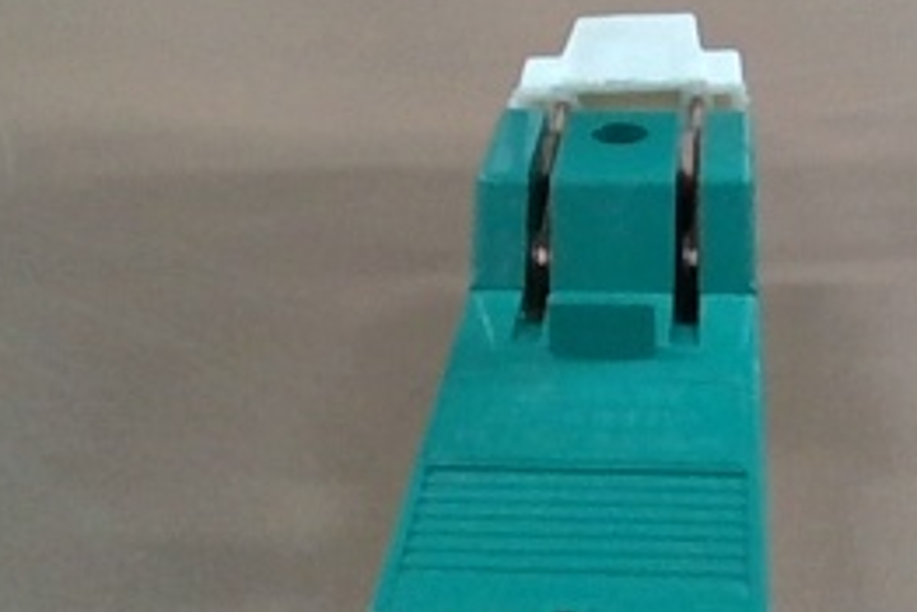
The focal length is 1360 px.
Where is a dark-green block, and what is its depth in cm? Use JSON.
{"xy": [582, 463], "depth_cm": 16.6}
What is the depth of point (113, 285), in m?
0.271
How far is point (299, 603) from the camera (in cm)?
18.9
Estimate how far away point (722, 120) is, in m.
0.214
